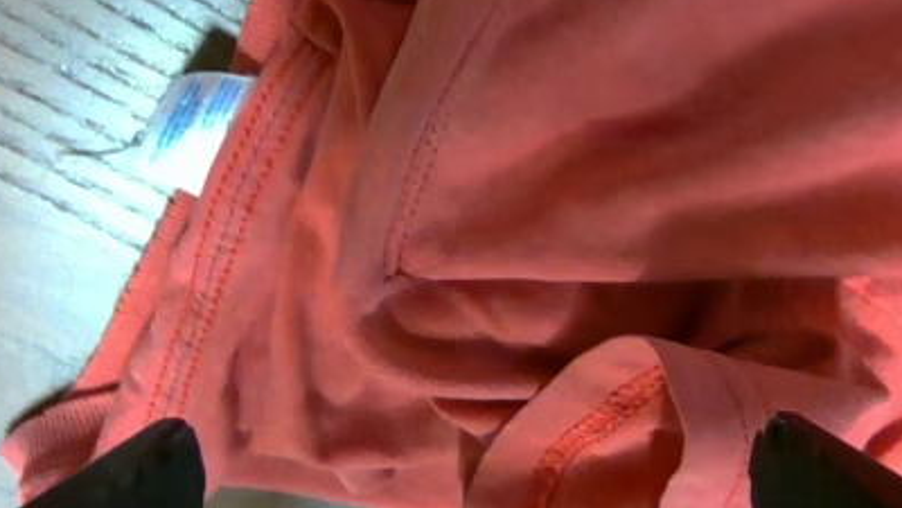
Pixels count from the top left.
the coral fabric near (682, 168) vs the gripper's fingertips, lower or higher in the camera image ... higher
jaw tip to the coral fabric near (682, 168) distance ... 8.0 centimetres
